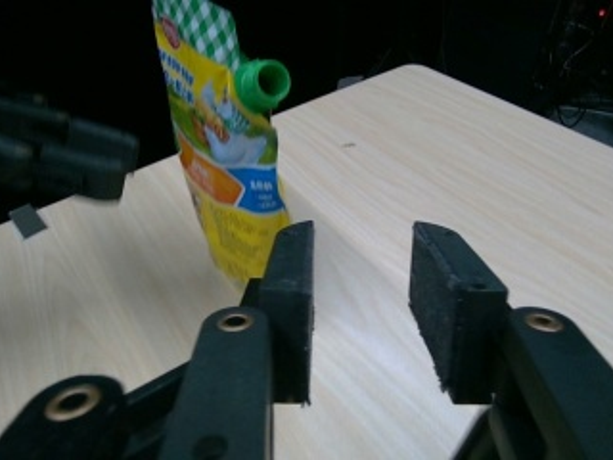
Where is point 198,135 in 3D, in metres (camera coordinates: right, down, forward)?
(-0.060, -0.053, 0.235)

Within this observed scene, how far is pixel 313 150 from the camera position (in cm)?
46.1

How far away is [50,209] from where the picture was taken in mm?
414

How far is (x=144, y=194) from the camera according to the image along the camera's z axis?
42.4cm

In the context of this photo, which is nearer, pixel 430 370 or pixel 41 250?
pixel 430 370

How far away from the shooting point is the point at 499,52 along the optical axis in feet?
4.50

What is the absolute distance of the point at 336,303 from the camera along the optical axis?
12.43 inches

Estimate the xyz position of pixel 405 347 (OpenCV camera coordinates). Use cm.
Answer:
(6.8, 8.2, 28.5)

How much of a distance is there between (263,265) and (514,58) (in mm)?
1445

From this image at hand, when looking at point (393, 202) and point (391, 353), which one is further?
point (393, 202)

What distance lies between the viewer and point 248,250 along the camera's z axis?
0.26 m

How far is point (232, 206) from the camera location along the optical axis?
0.24 m

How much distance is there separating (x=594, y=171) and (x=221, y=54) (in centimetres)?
39.9

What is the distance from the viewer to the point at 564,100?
157.9cm

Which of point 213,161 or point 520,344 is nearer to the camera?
point 520,344

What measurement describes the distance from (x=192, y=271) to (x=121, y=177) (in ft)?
0.43

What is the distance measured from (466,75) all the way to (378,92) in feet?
3.64

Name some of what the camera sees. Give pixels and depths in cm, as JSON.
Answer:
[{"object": "green cap", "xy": [263, 81], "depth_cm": 17.8}]
